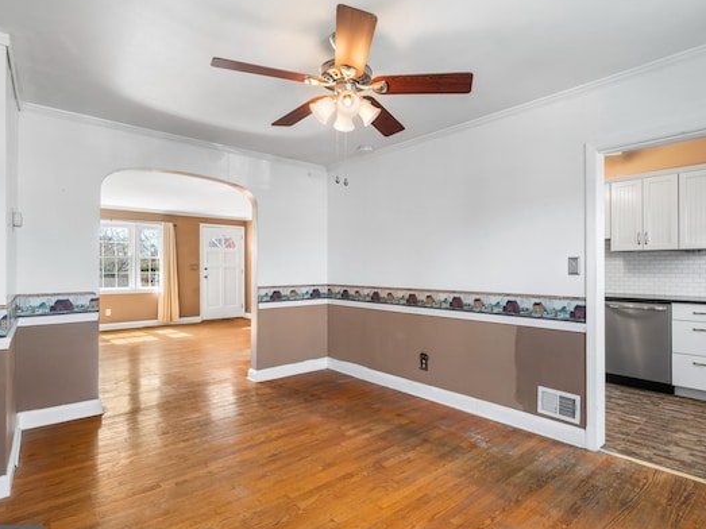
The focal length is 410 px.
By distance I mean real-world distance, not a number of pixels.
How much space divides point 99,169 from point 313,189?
7.16ft

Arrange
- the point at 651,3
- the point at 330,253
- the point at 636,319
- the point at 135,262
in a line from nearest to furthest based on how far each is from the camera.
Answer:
the point at 651,3, the point at 636,319, the point at 330,253, the point at 135,262

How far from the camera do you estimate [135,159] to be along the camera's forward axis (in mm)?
3911

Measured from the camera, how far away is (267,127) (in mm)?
3760

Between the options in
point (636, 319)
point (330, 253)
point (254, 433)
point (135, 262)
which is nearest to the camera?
point (254, 433)

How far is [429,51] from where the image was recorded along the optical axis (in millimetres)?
2363

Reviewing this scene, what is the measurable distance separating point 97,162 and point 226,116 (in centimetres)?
122

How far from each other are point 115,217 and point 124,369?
436 cm

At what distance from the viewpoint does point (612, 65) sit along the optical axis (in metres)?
2.46

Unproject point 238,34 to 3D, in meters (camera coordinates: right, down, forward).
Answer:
(-0.61, -1.23, 2.27)

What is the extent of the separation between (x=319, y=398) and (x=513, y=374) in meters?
1.80

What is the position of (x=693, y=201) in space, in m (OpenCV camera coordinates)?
(3.36, -0.62, 3.84)

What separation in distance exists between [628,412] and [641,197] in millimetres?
2263

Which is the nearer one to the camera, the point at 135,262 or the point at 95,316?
the point at 95,316

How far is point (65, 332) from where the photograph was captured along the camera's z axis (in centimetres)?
354

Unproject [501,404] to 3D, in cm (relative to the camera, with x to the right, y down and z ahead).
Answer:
(121, 113, 326)

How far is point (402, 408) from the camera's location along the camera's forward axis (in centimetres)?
364

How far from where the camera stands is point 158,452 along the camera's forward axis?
2.89m

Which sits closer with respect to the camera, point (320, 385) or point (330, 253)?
point (320, 385)

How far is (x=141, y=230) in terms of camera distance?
877cm

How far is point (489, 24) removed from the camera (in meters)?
2.08

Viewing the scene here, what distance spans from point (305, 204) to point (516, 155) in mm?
2607

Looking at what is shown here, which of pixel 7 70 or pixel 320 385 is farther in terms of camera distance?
pixel 320 385
